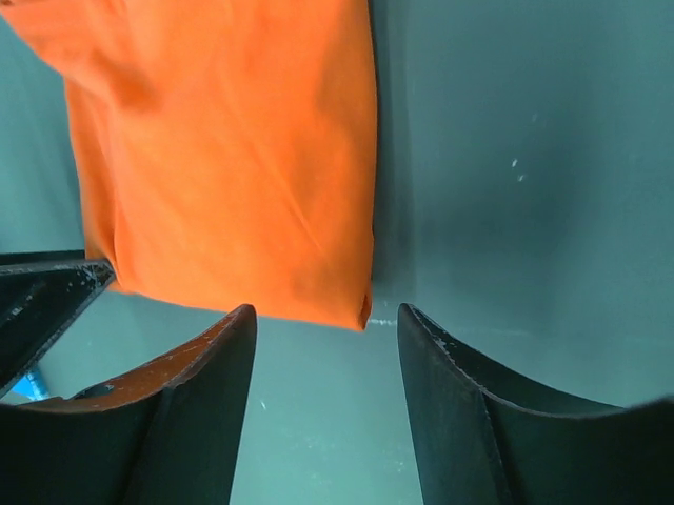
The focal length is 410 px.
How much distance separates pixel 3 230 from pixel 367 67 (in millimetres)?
420

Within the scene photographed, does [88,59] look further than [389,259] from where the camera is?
Yes

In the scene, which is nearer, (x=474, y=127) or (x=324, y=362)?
(x=474, y=127)

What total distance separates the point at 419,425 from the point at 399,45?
4.87 inches

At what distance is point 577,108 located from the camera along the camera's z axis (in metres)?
0.120

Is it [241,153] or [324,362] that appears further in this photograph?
[324,362]

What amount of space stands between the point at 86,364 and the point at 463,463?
395mm

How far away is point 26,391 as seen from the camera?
46.7 cm

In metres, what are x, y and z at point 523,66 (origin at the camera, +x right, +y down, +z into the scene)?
(0.057, -0.058, 0.124)

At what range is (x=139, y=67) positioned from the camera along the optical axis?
177mm

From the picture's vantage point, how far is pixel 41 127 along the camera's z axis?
29.7 centimetres

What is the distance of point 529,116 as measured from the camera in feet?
0.419

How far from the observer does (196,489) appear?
83mm

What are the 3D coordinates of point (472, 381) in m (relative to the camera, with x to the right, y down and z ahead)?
(0.027, 0.025, 0.080)

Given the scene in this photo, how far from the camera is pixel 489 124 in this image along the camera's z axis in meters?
0.135

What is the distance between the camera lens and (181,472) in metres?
0.075

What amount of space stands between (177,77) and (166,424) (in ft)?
0.467

